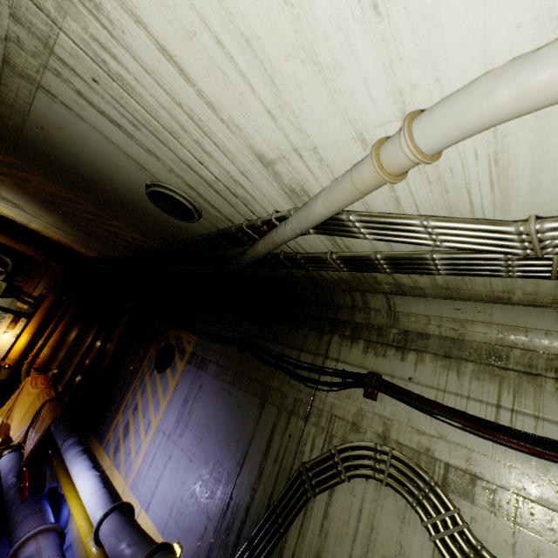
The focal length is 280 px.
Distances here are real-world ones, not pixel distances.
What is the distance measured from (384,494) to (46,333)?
1235 cm

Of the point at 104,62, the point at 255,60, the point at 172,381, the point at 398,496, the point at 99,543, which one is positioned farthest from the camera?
the point at 172,381

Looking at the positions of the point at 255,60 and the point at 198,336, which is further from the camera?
the point at 198,336

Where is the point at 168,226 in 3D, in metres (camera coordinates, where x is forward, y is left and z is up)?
(5.10, 2.02, 0.96)

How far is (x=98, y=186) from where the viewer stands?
4.55 m

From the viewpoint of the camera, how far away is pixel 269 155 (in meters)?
2.52

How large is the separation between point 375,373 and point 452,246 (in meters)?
2.49

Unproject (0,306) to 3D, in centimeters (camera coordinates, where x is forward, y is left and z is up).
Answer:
(1046, 1044, -103)

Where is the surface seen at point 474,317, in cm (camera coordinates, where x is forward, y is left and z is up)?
(380, -267, -53)

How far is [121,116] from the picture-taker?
9.01 feet

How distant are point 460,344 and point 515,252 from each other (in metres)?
1.99

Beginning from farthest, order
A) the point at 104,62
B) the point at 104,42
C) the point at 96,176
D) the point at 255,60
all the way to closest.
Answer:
the point at 96,176
the point at 104,62
the point at 104,42
the point at 255,60

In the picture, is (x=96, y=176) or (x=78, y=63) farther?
(x=96, y=176)

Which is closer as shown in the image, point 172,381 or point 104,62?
point 104,62

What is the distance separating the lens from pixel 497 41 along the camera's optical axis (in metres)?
1.30

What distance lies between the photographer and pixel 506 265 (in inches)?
101

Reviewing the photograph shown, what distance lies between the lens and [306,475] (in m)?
4.18

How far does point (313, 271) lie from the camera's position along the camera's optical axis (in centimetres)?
464

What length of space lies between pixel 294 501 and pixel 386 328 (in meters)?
2.96

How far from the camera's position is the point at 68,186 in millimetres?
5035

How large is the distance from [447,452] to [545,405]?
1192 millimetres

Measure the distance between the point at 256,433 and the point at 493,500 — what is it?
3.46 m

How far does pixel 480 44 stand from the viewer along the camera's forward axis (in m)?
1.33
